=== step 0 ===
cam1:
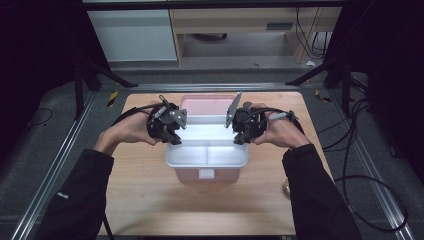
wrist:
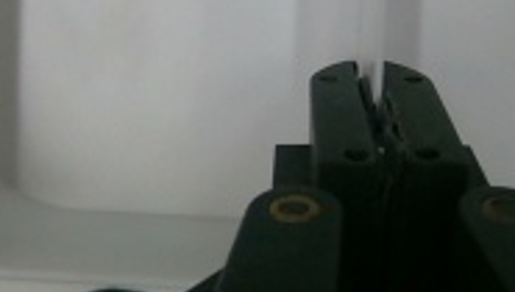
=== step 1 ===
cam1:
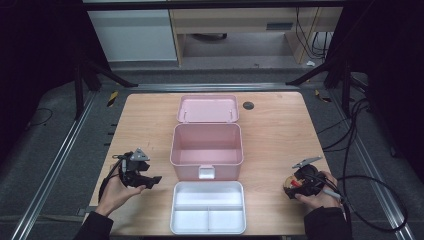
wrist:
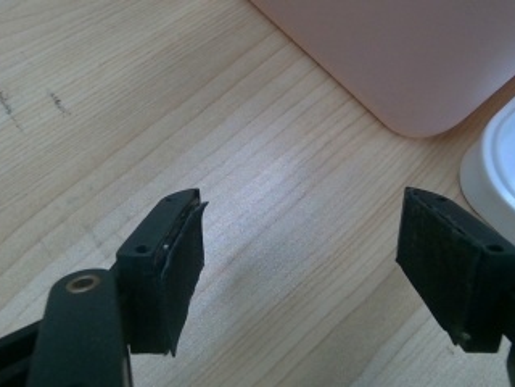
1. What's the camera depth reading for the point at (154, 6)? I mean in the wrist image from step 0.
200 mm
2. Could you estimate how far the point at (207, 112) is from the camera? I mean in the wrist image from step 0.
202 mm
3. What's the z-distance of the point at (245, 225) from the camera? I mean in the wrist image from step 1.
154 mm
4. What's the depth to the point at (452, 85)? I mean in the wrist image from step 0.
193 mm
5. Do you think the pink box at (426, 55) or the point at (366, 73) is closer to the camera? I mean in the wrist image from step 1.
the pink box at (426, 55)
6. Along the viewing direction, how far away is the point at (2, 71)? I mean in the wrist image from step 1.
178 mm
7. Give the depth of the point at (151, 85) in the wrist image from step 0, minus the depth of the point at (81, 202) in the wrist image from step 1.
46 mm
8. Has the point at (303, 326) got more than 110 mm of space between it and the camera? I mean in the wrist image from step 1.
yes
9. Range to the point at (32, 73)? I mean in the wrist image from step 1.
177 mm
